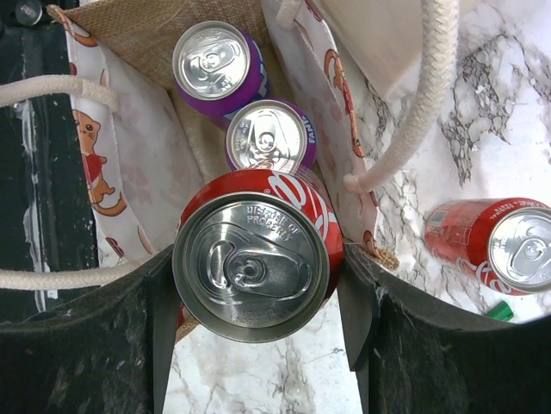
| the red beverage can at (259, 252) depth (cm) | 12 |
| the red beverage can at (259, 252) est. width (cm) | 6 |
